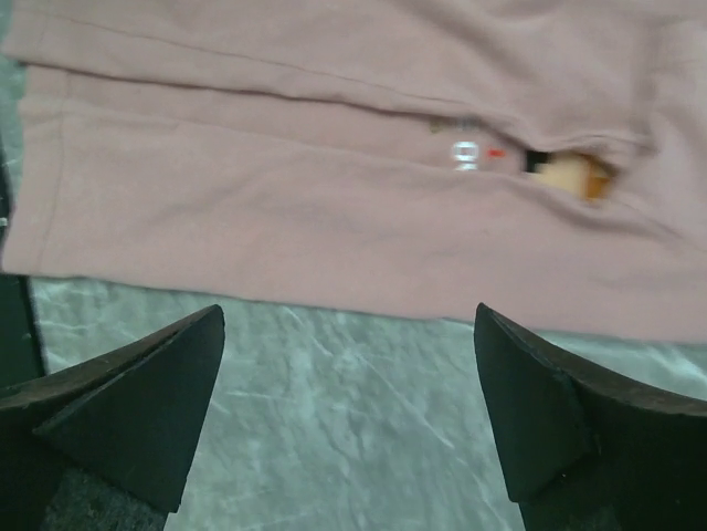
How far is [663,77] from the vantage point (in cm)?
28.1

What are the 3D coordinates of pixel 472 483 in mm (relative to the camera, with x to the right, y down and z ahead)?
(76, 152, 298)

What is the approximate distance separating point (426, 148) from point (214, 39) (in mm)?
159

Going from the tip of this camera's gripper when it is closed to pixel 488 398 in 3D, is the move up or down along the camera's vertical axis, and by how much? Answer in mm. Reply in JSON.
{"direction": "down", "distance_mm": 22}

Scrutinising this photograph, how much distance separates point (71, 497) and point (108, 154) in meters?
0.271

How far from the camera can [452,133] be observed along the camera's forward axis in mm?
283

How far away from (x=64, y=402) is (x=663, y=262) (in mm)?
326

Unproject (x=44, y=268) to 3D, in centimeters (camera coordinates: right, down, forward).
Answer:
(-21.4, 0.3, 29.0)

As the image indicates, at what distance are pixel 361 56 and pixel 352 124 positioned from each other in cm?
4.4

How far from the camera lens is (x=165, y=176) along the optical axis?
29.0 cm

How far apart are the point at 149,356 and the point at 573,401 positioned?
0.090 m

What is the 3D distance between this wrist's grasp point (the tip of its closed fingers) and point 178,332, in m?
0.055

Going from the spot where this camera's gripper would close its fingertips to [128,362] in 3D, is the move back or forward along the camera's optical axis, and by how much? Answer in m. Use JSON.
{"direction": "back", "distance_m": 0.054}

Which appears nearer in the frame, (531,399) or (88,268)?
(531,399)

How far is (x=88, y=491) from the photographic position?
0.255ft

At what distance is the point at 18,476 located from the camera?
6.2 cm

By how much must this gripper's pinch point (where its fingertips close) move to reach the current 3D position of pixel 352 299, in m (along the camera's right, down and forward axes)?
(-0.001, 0.005, 0.143)

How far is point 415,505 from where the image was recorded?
11.76 inches

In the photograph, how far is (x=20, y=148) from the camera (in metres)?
0.290

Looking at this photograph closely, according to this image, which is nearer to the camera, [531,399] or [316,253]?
[531,399]

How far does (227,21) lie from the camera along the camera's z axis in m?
0.286

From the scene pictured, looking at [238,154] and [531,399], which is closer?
[531,399]

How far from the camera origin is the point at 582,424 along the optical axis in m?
0.075

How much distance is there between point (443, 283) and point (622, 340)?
0.128m

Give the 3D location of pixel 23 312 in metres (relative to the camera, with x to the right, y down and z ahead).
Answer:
(-0.230, 0.033, 0.293)
